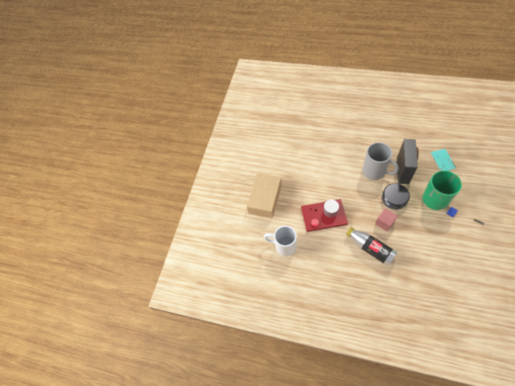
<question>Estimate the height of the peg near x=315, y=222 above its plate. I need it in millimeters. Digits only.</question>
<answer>9</answer>
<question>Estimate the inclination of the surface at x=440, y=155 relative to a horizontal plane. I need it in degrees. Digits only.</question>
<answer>0</answer>
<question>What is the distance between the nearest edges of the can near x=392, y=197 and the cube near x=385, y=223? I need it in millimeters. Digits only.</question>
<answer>29</answer>
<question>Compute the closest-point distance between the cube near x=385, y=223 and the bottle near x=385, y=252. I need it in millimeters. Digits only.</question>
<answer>54</answer>
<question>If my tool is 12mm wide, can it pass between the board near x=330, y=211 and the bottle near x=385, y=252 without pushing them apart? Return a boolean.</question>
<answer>true</answer>
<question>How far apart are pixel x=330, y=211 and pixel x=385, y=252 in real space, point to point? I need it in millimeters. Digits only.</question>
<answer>207</answer>
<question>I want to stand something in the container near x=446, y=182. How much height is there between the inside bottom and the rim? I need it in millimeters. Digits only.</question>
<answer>106</answer>
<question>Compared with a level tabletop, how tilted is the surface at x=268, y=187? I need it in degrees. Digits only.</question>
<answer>0</answer>
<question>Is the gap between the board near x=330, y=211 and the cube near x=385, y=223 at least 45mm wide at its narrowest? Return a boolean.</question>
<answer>true</answer>
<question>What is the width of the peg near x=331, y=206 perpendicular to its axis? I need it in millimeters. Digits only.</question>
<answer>47</answer>
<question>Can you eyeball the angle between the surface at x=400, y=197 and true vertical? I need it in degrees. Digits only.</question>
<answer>90</answer>
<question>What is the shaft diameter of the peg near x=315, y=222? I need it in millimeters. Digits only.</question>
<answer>24</answer>
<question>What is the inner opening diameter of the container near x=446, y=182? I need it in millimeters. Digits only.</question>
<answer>83</answer>
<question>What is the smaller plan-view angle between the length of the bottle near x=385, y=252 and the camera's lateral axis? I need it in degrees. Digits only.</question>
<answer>40</answer>
